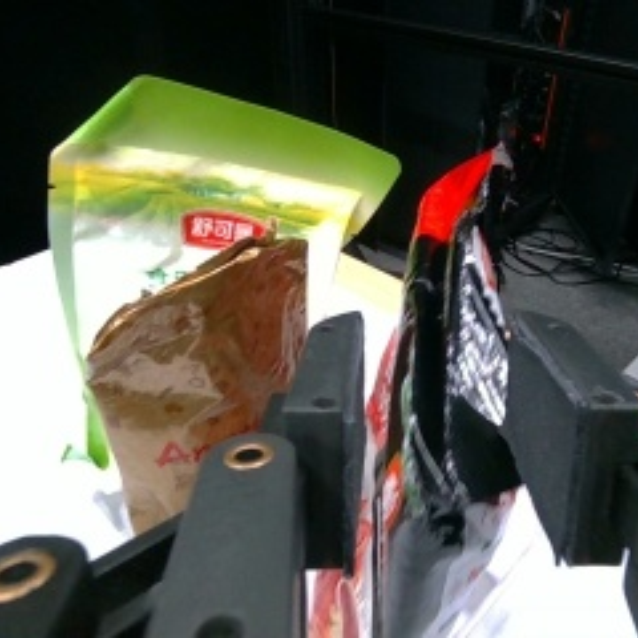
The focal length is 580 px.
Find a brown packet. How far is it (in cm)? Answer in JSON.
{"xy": [198, 346], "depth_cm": 19.7}
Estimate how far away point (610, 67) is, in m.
0.938
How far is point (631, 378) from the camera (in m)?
1.380
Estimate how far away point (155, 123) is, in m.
0.256
